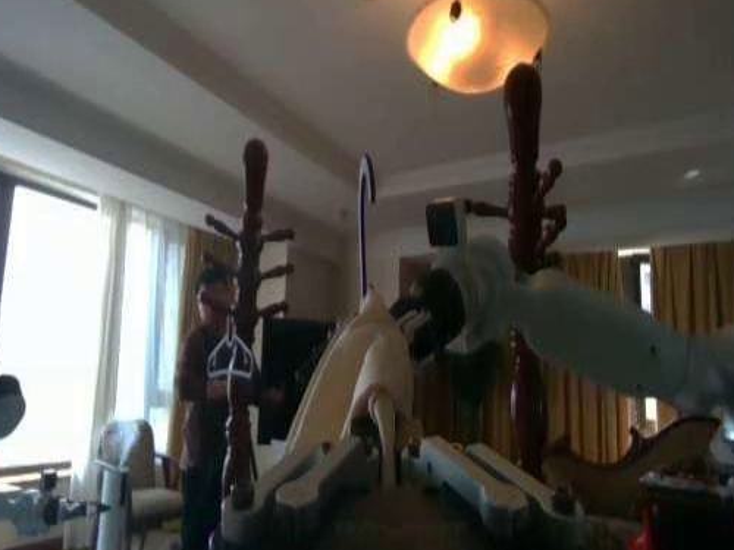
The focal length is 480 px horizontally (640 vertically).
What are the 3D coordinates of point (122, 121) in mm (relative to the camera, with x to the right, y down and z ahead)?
(-1807, -855, 3489)

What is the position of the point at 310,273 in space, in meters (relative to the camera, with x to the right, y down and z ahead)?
(-0.669, -0.016, 5.647)

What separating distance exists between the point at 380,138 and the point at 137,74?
1.838 meters

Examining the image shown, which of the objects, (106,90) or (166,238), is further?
(166,238)

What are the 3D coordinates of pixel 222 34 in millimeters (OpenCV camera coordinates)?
(-844, -1054, 2763)

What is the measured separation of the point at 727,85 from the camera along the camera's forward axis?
2.970 m

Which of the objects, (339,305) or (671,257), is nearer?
(671,257)

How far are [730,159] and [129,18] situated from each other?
4189mm

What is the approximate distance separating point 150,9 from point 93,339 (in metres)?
2.751

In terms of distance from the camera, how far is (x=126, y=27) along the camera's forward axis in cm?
249.7

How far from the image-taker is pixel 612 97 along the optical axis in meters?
3.139

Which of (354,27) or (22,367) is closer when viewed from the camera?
(354,27)

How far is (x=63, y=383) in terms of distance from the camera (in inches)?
168.82

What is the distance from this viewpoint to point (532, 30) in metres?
1.837

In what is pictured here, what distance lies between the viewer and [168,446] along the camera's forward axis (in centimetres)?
479.8

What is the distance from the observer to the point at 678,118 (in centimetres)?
332.1

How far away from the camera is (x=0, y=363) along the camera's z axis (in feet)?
12.756

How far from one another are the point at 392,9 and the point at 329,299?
3660 mm

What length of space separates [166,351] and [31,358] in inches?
46.48

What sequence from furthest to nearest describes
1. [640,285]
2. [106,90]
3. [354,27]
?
[640,285] → [106,90] → [354,27]

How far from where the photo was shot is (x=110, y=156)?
344.8 centimetres

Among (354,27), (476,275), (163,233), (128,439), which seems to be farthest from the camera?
(163,233)

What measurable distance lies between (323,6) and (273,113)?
1042mm
